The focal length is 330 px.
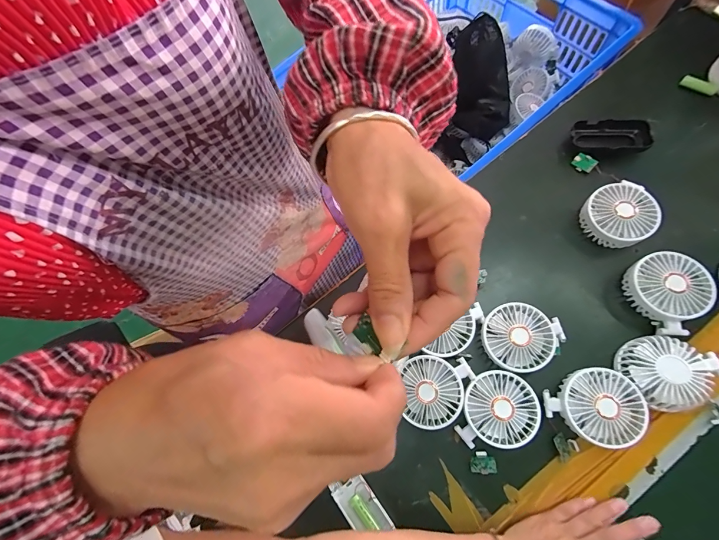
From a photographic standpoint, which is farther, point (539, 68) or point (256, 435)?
point (539, 68)

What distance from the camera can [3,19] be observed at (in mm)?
102

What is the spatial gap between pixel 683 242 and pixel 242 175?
577 mm

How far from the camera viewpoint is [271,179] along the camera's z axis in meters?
0.298

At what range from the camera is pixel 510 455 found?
42.0 centimetres

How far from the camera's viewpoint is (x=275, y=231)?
0.359m

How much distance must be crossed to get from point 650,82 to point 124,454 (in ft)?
3.114

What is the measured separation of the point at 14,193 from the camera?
13.8 cm

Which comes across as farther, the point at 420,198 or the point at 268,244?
the point at 268,244

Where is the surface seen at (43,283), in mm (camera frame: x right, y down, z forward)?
(-154, 7, 161)

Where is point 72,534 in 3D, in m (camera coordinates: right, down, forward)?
(-0.104, 0.095, 0.120)

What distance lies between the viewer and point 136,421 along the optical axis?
11.4 centimetres

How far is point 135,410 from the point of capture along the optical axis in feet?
0.382

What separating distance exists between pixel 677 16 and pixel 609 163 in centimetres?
36.5

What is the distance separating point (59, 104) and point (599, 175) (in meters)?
0.612

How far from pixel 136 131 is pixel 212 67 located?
0.166 ft

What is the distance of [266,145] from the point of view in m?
0.262

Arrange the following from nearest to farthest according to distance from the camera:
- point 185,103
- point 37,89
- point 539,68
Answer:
1. point 37,89
2. point 185,103
3. point 539,68

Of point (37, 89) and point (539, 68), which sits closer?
point (37, 89)

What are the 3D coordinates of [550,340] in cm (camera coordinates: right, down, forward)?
(24.4, 9.0, 42.2)

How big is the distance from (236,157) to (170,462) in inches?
7.82

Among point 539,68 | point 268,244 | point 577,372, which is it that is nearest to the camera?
point 268,244

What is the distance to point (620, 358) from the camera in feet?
1.370
